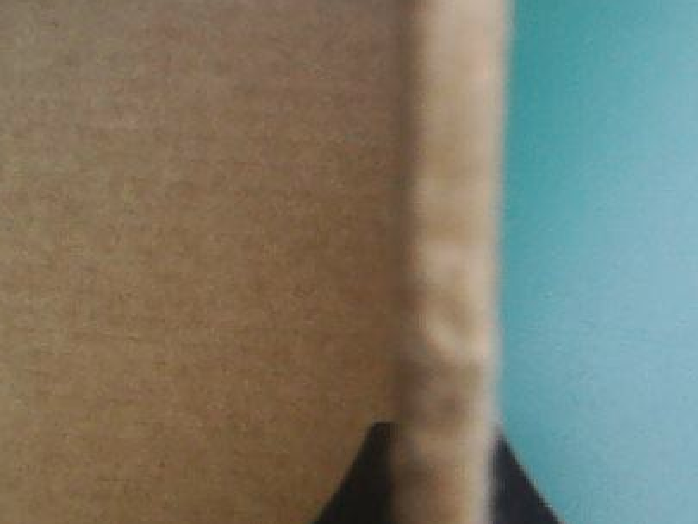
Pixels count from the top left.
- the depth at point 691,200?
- 39.4 centimeters.
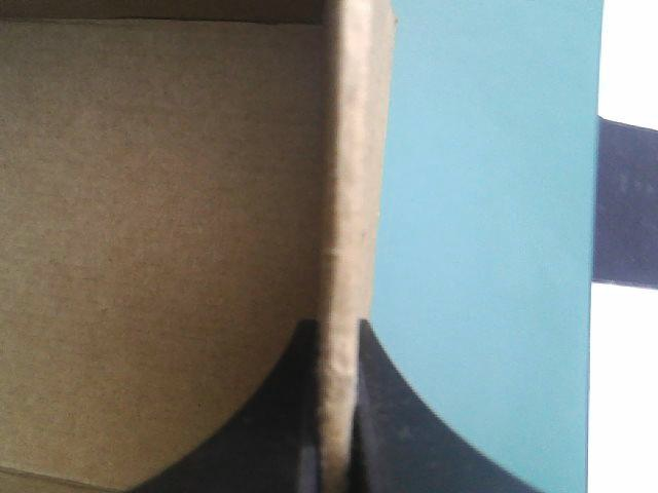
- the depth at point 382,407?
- 8.2 centimeters.
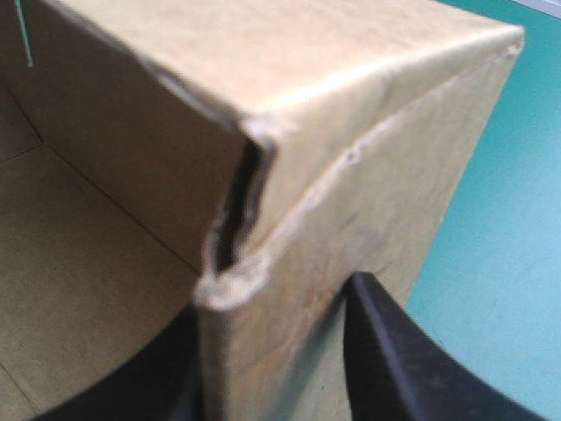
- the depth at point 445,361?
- 8.3 centimeters.
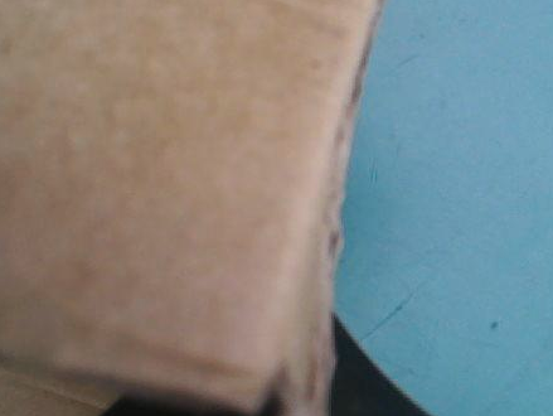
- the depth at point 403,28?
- 23.5 centimeters.
